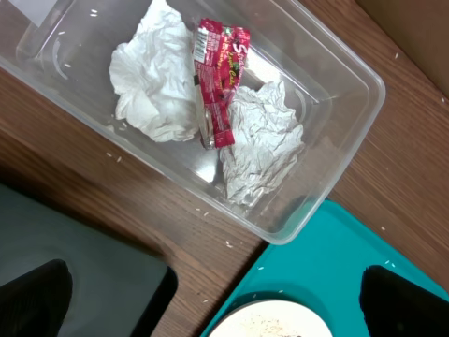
Follow the gripper's pointing line: does it get within 3 centimetres of the red wrapper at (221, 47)? Yes or no?
No
how far should the hand go to the side and up or down to be in front of the rice-strewn small white plate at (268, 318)
Round it. Say it as you would aloud.
Seven centimetres to the right, then twenty-seven centimetres down
How far forward until the jaws are level with the red wrapper? Round it. Say it as you would aloud.
Twenty-eight centimetres
Estimate how far from the lens the rice-strewn small white plate is. Round it. Say it as you would aloud.
Thirty-nine centimetres
